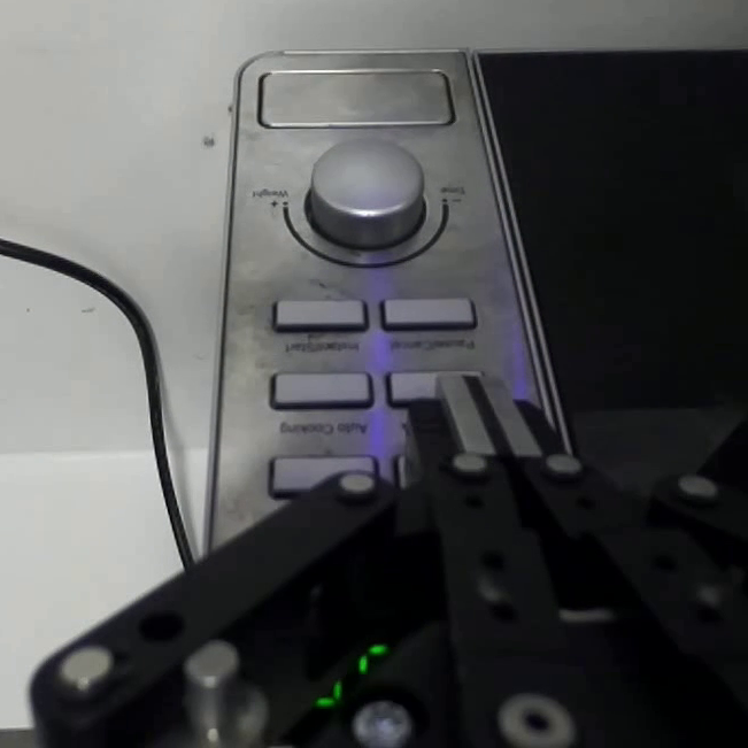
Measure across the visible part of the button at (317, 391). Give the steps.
True size ≈ 2.3 cm
Edge pixels: (271, 391), (371, 391)
Size in pixels = 371 - 271 = 100 px
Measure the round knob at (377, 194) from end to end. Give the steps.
True size ≈ 3.0 cm
Edge pixels: (309, 194), (422, 194)
Size in pixels = 422 - 309 = 113 px
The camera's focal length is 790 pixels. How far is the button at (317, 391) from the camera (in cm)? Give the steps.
Depth = focal length · true size / size in pixels = 790 · 2.3 / 100 = 18.2 cm
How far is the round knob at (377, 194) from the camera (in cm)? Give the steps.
Depth = focal length · true size / size in pixels = 790 · 3.0 / 113 = 21.0 cm
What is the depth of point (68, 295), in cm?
38.1
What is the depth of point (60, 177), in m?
0.321
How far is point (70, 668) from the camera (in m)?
0.084
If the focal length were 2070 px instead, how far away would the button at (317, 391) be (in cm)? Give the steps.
Depth = focal length · true size / size in pixels = 2070 · 2.3 / 100 = 47.6 cm
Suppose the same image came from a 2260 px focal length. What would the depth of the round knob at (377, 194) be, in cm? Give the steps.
Depth = focal length · true size / size in pixels = 2260 · 3.0 / 113 = 60.0 cm
